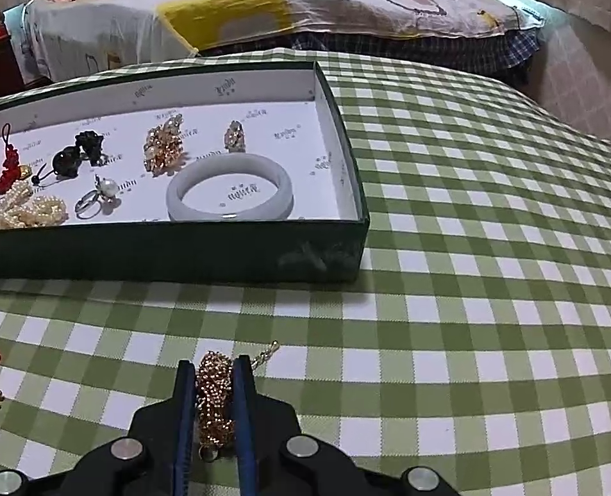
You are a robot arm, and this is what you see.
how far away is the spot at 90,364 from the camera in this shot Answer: 133 millimetres
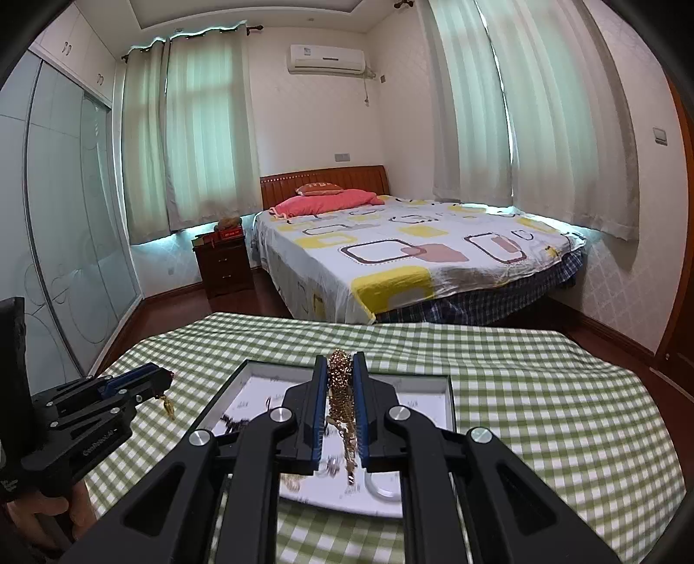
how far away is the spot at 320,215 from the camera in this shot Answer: 1859 millimetres
